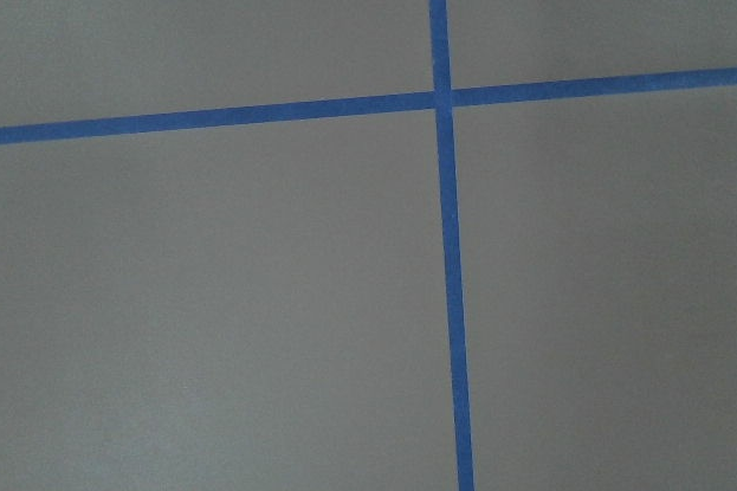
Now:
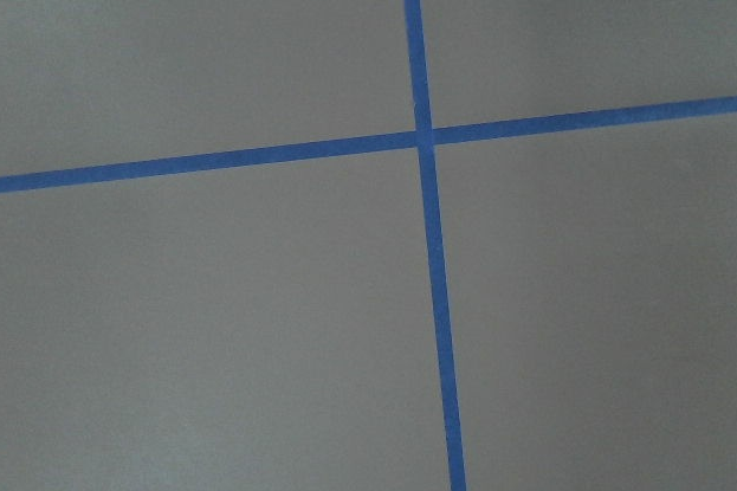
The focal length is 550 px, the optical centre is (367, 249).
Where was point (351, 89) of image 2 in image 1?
[368, 45]
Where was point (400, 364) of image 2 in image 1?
[409, 334]
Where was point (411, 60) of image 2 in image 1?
[431, 16]
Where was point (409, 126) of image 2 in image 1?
[428, 85]
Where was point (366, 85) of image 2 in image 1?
[383, 41]
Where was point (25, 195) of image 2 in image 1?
[21, 148]
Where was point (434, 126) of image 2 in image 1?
[453, 86]
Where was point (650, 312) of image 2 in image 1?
[666, 287]
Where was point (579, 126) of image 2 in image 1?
[604, 91]
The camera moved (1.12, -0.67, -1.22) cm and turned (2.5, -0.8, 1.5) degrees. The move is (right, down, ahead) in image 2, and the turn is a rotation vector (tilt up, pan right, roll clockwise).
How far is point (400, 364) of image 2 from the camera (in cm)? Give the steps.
Match in image 1: (409, 334)
Lens distortion: small
With the camera's turn undone = (409, 334) rotated by (-2.5, 0.8, -1.5) degrees = (420, 358)
Disparity in x = 420 - 400 = 20 px
Pixels from centre = 420 - 367 = 53 px
Depth = (focal length × move right - pixels from centre × move ahead) / disparity = (550 × 1.12 - 53 × (-1.22)) / 20 = (616 - (-64.66)) / 20 = 680.66 / 20 = 34.0 cm
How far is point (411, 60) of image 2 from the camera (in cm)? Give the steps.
Match in image 1: (431, 16)
Lens distortion: small
With the camera's turn undone = (431, 16) rotated by (-2.5, 0.8, -1.5) degrees = (432, 42)
Disparity in x = 432 - 411 = 21 px
Pixels from centre = 432 - 367 = 65 px
Depth = (focal length × move right - pixels from centre × move ahead) / disparity = (550 × 1.12 - 65 × (-1.22)) / 21 = (616 - (-79.3)) / 21 = 695.3 / 21 = 33.1 cm
